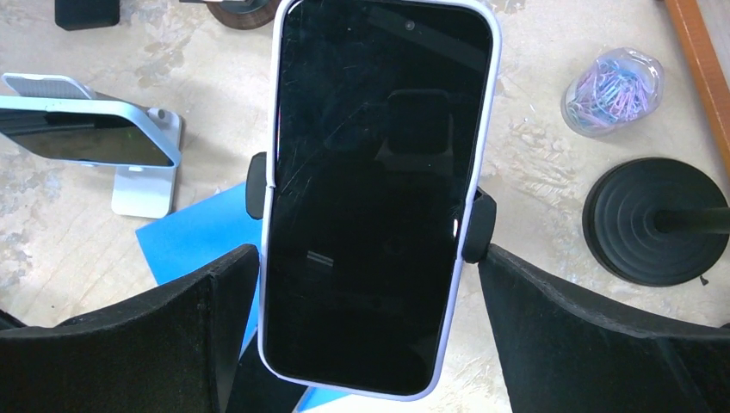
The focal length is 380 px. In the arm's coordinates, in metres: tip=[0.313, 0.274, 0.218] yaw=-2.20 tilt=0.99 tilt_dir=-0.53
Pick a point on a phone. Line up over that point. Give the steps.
Phone: pixel (380, 172)
Spot straight below the gripper: (367, 250)
Error right in the picture ≈ 0.008 m
Error up in the picture ≈ 0.028 m
Picture right, in the arm's axes = (cos(yaw), sin(yaw)) = (cos(-2.20), sin(-2.20)) = (-0.589, -0.808)
Picture up, in the arm's axes = (-sin(yaw), cos(yaw)) = (0.808, -0.589)
Move = error right * picture right + error up * picture up = 0.008 * (-0.589, -0.808) + 0.028 * (0.808, -0.589) = (0.018, -0.023) m
Target = tip + move = (0.313, 0.274) + (0.018, -0.023) = (0.331, 0.251) m
Length of the move = sqrt(0.018^2 + (-0.023)^2) = 0.029 m
Lined up before the move (within 0.02 m)? 0.029 >= 0.02, so no
